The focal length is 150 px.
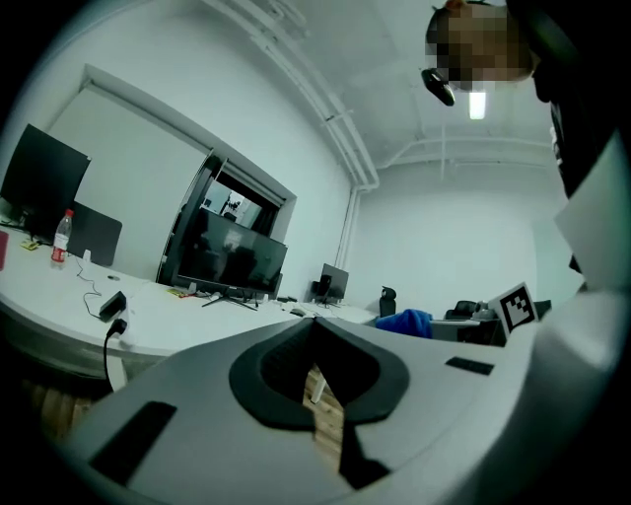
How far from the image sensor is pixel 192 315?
1.581ft

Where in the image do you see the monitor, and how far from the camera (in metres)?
(232, 258), 0.761 metres

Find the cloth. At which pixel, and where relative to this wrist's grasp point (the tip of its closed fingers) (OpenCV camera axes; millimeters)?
(405,322), offset (145, 71, 99)

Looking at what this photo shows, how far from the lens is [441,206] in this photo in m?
1.820

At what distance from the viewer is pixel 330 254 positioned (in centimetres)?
201.8

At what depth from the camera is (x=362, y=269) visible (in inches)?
88.35

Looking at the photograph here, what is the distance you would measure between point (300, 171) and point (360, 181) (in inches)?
53.86

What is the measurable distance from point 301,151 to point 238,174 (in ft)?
2.399

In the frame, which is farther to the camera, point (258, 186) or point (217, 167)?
point (258, 186)

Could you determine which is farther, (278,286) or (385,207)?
(385,207)

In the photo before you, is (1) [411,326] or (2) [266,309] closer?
(1) [411,326]

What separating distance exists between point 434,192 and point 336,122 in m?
1.833

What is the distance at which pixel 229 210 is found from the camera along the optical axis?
1193 mm

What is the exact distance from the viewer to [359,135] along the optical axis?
4.993ft

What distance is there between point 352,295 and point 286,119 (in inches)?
96.47

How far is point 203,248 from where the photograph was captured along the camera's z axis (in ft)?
2.100

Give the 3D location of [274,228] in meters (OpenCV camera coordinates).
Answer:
(-0.408, -0.201, 1.495)

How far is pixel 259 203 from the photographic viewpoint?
1.423m

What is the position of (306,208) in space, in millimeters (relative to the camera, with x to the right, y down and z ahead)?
(-84, -420, 1553)
